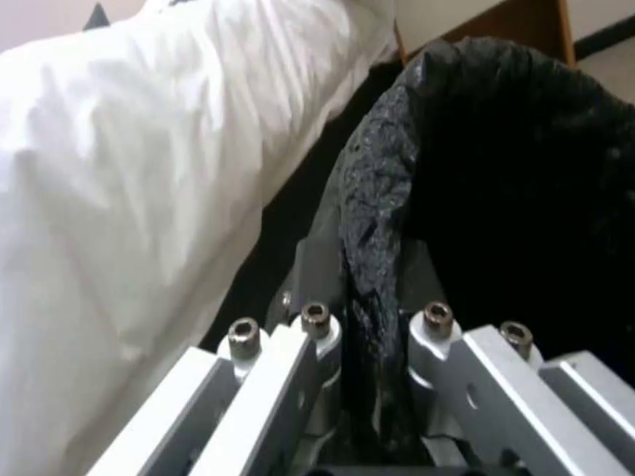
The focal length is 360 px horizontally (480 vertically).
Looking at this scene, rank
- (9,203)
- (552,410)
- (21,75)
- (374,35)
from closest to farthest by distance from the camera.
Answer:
(552,410) < (9,203) < (21,75) < (374,35)

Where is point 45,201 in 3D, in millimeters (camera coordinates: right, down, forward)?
(-216, -22, 286)

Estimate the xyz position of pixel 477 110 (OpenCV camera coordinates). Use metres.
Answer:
(0.071, -0.042, 0.154)

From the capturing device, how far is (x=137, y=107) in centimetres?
37.1

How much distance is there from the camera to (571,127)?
165 millimetres

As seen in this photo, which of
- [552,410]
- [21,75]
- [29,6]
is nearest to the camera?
[552,410]

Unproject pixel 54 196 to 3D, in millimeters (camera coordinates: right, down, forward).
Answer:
(-213, -25, 292)

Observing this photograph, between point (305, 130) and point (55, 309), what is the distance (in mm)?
405

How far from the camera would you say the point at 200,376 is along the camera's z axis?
7.9 cm

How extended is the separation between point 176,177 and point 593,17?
125.4 centimetres

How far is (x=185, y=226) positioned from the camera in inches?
14.74

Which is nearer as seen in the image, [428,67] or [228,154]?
[428,67]

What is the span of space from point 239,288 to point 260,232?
0.085 metres

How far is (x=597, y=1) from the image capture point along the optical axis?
1.003 m

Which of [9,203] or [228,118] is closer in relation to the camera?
[9,203]

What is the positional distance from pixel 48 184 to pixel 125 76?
5.07 inches

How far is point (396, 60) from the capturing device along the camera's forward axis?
103.9cm

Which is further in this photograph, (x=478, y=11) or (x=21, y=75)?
(x=478, y=11)

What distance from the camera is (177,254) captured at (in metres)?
0.365

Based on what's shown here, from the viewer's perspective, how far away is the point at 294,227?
0.645 m

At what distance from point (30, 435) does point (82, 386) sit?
0.127ft

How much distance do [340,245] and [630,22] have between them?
134.4 centimetres

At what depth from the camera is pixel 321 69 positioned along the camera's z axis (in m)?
0.651
